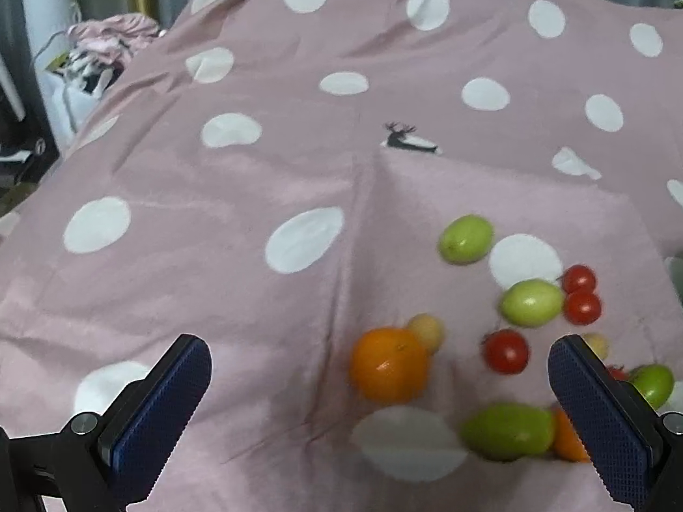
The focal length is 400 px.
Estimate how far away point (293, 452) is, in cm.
17.2
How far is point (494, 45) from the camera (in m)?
0.567
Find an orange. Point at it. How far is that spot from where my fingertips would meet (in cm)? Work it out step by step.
Where the fingertips would meet: at (379, 324), depth ≈ 13.1 cm
Orange: at (387, 363), depth ≈ 21.1 cm
Ahead = object depth - fingertip depth = 21.1 - 13.1 = 8.0 cm
Right of the fingertips ≈ 0.4 cm
Down from the fingertips ≈ 4.4 cm
Straight-line distance = sqrt(ahead^2 + right^2 + down^2) = sqrt(8.0^2 + 0.4^2 + 4.4^2) = 9.1 cm
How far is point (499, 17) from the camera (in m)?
0.561
